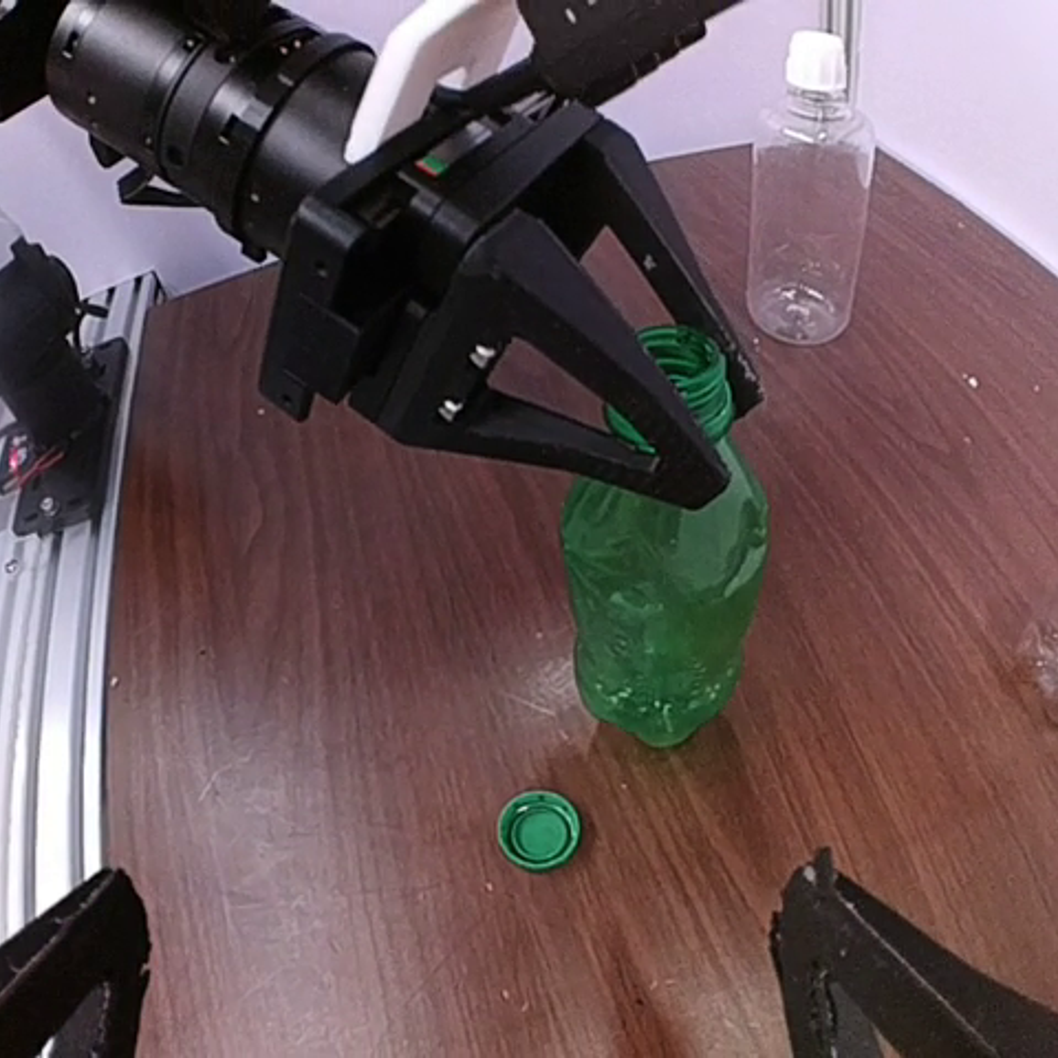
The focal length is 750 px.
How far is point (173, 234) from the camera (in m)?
0.618
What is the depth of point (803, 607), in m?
0.310
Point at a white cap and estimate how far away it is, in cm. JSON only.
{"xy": [816, 67], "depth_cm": 29.9}
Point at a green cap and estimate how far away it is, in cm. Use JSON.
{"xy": [541, 827], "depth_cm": 27.1}
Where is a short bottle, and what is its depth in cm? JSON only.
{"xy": [816, 148], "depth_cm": 32.0}
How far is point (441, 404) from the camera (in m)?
0.166
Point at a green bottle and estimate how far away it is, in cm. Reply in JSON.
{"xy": [664, 578], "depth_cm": 19.7}
